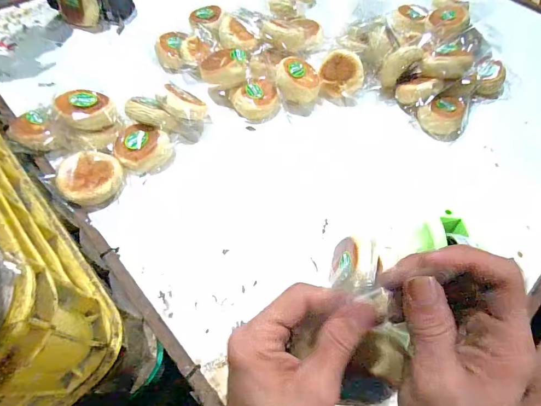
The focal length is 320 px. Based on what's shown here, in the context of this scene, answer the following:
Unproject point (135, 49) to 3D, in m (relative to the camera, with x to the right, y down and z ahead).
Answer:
(-0.284, -0.326, 0.711)

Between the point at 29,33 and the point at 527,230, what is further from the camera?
the point at 29,33

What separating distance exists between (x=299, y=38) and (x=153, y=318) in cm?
58.2

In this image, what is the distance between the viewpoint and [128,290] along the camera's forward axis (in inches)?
18.60

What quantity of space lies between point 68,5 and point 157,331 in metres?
0.72

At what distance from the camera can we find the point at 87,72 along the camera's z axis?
2.235ft

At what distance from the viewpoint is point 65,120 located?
54.2 centimetres

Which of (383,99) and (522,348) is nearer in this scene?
(522,348)

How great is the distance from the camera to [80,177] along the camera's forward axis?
20.56 inches

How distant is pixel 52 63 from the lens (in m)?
0.70

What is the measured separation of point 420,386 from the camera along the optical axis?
162mm

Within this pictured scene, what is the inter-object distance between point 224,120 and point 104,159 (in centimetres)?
21.6

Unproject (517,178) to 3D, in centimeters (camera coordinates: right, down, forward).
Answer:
(46.3, -4.6, 57.4)

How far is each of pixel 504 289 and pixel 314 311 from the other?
0.10 m

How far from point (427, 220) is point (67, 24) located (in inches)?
34.26

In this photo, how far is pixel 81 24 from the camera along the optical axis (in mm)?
752

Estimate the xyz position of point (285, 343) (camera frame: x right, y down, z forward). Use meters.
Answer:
(0.009, 0.077, 0.177)

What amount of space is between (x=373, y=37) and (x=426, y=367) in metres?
0.64

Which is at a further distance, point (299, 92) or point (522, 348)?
point (299, 92)

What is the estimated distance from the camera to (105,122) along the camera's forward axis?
551 millimetres

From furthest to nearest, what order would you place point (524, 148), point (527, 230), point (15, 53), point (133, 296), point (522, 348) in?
1. point (15, 53)
2. point (524, 148)
3. point (527, 230)
4. point (133, 296)
5. point (522, 348)

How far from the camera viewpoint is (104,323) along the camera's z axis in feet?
1.06

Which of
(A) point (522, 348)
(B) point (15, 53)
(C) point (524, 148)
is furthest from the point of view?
(B) point (15, 53)
